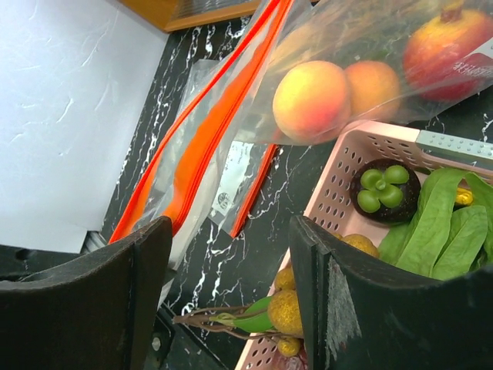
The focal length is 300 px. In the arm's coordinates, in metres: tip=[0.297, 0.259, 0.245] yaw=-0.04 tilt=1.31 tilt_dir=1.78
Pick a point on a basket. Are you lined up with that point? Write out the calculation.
Basket: pixel (373, 140)
Going straight down, the gripper lands at: (380, 257)
Error right in the picture ≈ 0.028 m (as if seen from straight overhead; perspective puts the point's pixel left of the landing spot)
Error up in the picture ≈ 0.099 m
Picture right, in the arm's axes = (cos(yaw), sin(yaw)) = (cos(-0.04), sin(-0.04)) = (0.999, -0.040)
Picture up, in the arm's axes = (-sin(yaw), cos(yaw)) = (0.040, 0.999)
Move = error right * picture right + error up * picture up = 0.028 * (0.999, -0.040) + 0.099 * (0.040, 0.999) = (0.032, 0.098) m
Target = tip + move = (0.297, 0.259) + (0.032, 0.098) = (0.329, 0.357) m
Length of the move = sqrt(0.032^2 + 0.098^2) = 0.103 m
Lined up (within 0.02 m)? 0.103 >= 0.02, so no
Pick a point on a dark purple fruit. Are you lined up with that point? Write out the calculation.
Dark purple fruit: pixel (386, 186)
Going straight down, the gripper lands at: (380, 257)
Error right in the picture ≈ 0.033 m
Error up in the picture ≈ 0.052 m
Picture right, in the arm's axes = (cos(yaw), sin(yaw)) = (cos(-0.04), sin(-0.04)) = (0.999, -0.040)
Picture up, in the arm's axes = (-sin(yaw), cos(yaw)) = (0.040, 0.999)
Move = error right * picture right + error up * picture up = 0.033 * (0.999, -0.040) + 0.052 * (0.040, 0.999) = (0.035, 0.051) m
Target = tip + move = (0.297, 0.259) + (0.035, 0.051) = (0.332, 0.310) m
Length of the move = sqrt(0.035^2 + 0.051^2) = 0.062 m
Lined up (within 0.02 m)? 0.062 >= 0.02, so no
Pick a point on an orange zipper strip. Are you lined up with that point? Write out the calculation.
Orange zipper strip: pixel (269, 154)
Going straight down, the gripper lands at: (380, 257)
Error right in the picture ≈ -0.129 m
Error up in the picture ≈ 0.153 m
Picture right, in the arm's axes = (cos(yaw), sin(yaw)) = (cos(-0.04), sin(-0.04)) = (0.999, -0.040)
Picture up, in the arm's axes = (-sin(yaw), cos(yaw)) = (0.040, 0.999)
Move = error right * picture right + error up * picture up = -0.129 * (0.999, -0.040) + 0.153 * (0.040, 0.999) = (-0.123, 0.158) m
Target = tip + move = (0.297, 0.259) + (-0.123, 0.158) = (0.174, 0.417) m
Length of the move = sqrt((-0.123)^2 + 0.158^2) = 0.200 m
Lined up (within 0.02 m)? 0.200 >= 0.02, so no
